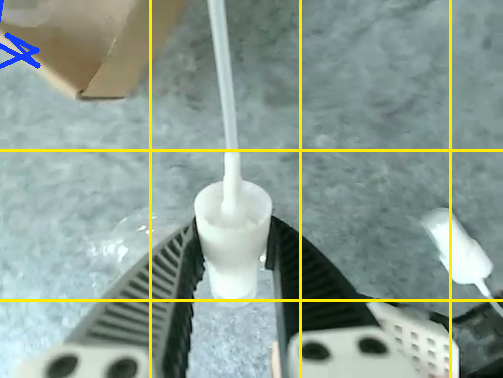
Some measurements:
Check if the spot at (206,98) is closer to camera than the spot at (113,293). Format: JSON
{"estimate": false}
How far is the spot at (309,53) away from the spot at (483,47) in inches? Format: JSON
{"estimate_in": 3.4}
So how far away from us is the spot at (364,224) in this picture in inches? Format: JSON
{"estimate_in": 8.4}
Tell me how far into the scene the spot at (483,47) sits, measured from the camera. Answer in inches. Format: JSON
{"estimate_in": 6.9}
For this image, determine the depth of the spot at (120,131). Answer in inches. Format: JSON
{"estimate_in": 8.0}
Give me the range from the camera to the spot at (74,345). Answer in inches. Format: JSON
{"estimate_in": 3.0}
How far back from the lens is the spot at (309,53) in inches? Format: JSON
{"estimate_in": 7.1}
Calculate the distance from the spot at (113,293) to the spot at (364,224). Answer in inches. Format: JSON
{"estimate_in": 6.3}
